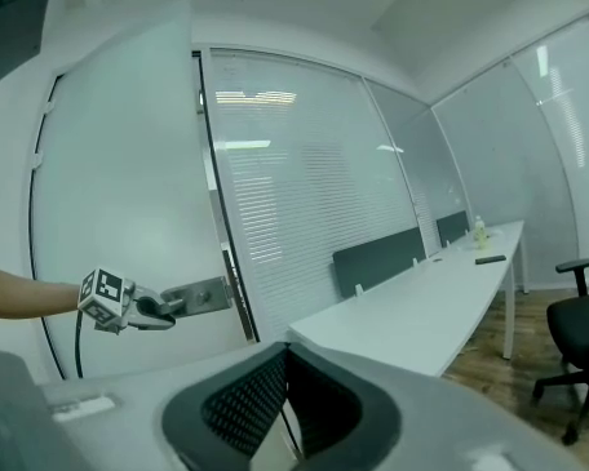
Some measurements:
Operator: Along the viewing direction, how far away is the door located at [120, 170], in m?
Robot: 0.600
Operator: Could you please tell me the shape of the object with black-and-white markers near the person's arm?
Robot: Cube-shaped
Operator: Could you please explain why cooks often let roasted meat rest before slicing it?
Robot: Resting helps the meat keep more of its juices when it is cut.
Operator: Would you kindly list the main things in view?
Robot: Door, handle, arm, marker cube, gripper, desk, dividers, bottle, chair, glass partitions
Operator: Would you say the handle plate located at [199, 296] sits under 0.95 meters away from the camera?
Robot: Yep.
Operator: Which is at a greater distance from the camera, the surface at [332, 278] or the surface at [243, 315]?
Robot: surface at [332, 278]
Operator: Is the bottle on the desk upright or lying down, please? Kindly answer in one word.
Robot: Upright
